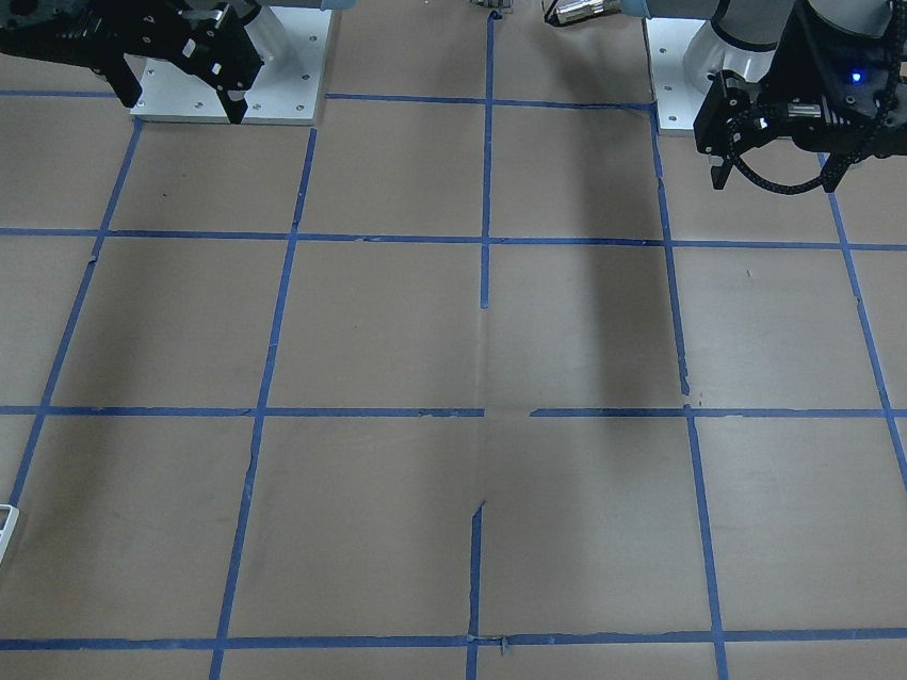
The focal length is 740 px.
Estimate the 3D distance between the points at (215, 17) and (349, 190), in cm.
48.1
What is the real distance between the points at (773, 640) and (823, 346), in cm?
35.2
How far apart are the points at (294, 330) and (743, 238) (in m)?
0.587
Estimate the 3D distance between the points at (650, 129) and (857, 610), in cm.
67.4
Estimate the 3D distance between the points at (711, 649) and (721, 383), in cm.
29.1
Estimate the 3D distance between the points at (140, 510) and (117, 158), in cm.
49.9
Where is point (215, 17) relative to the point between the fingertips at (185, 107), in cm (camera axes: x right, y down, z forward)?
6.5, -3.9, -9.1
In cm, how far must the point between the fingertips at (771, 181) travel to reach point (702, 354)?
33.2
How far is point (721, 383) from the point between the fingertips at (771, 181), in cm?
33.4
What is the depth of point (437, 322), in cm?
90.6
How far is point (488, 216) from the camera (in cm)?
98.9
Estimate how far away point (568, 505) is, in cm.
80.2
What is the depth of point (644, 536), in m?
0.794
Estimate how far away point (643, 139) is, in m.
1.065
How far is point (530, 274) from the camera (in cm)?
94.8
